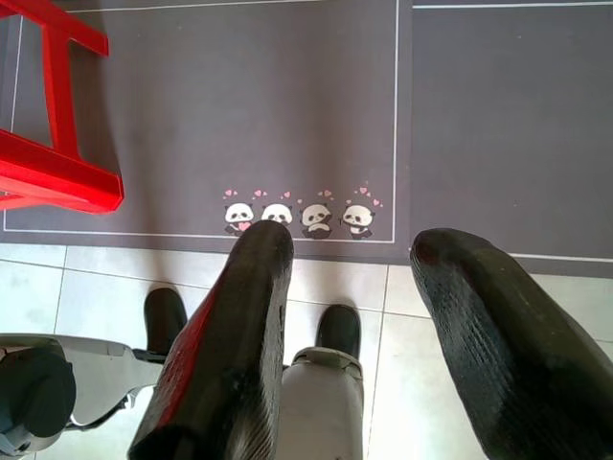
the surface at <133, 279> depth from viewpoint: 68.7 centimetres
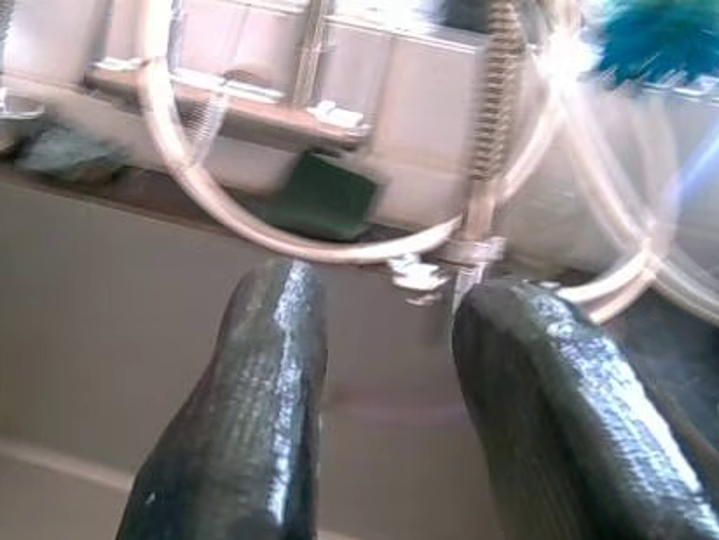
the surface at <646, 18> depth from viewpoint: 29.4 centimetres
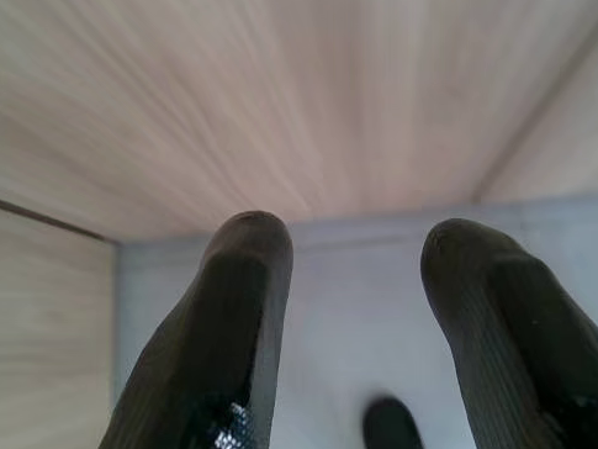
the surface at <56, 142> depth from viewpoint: 34.8 centimetres
